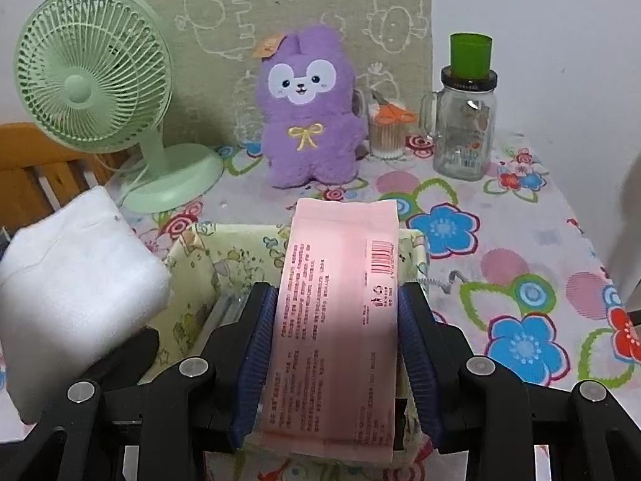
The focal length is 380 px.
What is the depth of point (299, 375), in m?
0.10
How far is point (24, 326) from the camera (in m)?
0.09
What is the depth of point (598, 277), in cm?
33.0
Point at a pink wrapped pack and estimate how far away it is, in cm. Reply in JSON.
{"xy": [331, 361], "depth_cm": 10.6}
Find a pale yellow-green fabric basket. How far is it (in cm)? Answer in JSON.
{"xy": [213, 250], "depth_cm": 31.4}
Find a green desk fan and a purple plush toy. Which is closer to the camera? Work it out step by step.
Green desk fan: pixel (89, 81), depth ≈ 34.0 cm
Purple plush toy: pixel (311, 119), depth ≈ 47.6 cm
Compare the depths: 34.0 < 47.6
Closer: green desk fan
